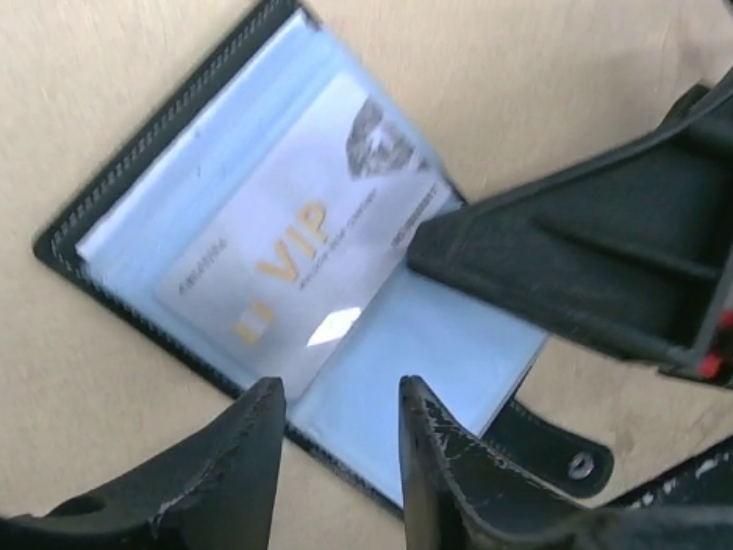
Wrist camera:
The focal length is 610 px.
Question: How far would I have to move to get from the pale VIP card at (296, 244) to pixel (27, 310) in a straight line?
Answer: 7.4 centimeters

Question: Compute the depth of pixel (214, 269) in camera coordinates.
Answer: 17.2 centimeters

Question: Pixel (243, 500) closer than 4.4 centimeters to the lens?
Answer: no

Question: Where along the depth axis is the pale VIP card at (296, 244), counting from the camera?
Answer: 18.1 centimeters

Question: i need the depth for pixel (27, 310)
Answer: 16.0 centimeters

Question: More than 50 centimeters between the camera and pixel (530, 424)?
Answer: no

